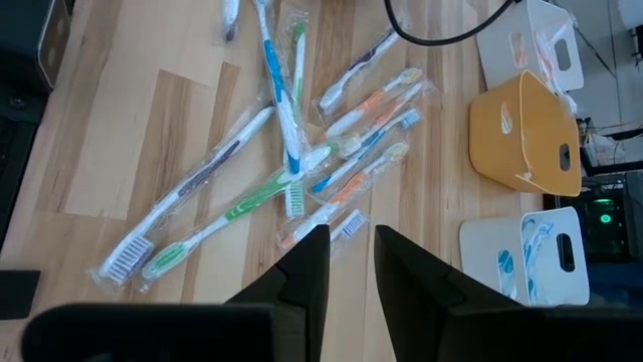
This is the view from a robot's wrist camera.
1. If this photo were printed and then turned round through a full circle, which side would the white bin located at (492, 236) be on, right or left?
(a) right
(b) left
a
2. If you stood behind the camera looking the way it points, which hand would be on the side of the white bin located at (492, 236): right or left?
(a) left
(b) right
b
